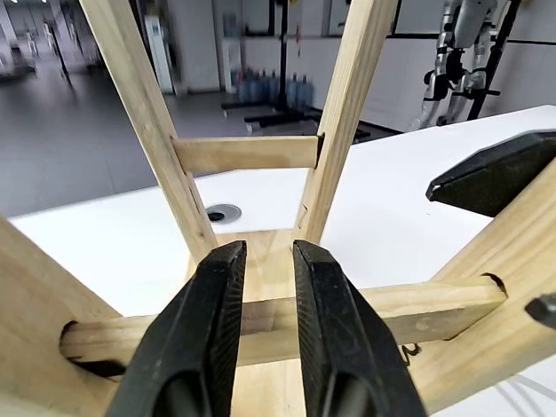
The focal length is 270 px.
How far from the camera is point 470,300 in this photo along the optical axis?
3.87 inches

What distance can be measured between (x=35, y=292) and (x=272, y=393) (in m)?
0.143

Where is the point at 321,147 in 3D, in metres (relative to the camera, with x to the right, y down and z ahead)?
(0.032, -0.044, 0.201)

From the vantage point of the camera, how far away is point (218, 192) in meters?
0.392

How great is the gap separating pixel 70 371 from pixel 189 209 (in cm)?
14.0

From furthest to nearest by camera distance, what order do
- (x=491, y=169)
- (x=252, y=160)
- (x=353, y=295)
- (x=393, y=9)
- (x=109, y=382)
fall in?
(x=252, y=160)
(x=393, y=9)
(x=491, y=169)
(x=109, y=382)
(x=353, y=295)

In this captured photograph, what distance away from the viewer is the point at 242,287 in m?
0.085

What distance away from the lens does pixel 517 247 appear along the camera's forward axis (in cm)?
10.1

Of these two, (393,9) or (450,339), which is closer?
(450,339)

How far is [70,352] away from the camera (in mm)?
79

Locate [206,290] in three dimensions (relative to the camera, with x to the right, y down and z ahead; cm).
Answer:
(-1.8, 2.0, 6.5)

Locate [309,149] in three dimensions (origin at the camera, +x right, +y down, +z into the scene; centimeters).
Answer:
(2.3, -4.3, 20.0)

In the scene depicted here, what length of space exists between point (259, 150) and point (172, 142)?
0.059 metres

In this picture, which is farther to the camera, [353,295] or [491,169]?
[491,169]

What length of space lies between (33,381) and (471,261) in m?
0.158

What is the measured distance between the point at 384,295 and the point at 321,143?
128 millimetres

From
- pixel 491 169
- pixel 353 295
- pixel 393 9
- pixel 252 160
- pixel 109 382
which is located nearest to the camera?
pixel 353 295

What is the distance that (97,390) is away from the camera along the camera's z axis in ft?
0.280

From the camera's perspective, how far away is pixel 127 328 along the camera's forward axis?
0.277ft

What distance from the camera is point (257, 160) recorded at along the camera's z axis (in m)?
0.199

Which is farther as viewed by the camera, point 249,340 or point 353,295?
point 249,340

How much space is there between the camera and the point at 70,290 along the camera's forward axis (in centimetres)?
8.9
